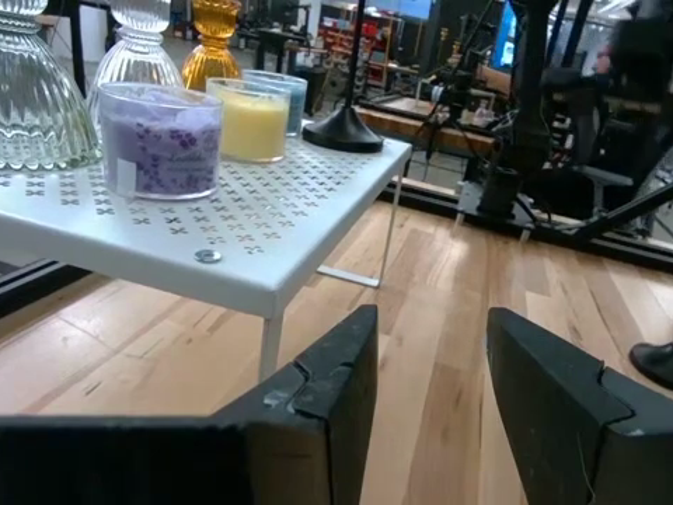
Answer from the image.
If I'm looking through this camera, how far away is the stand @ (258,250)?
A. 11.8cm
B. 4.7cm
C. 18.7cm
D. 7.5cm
C.
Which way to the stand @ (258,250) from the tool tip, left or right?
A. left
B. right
A.
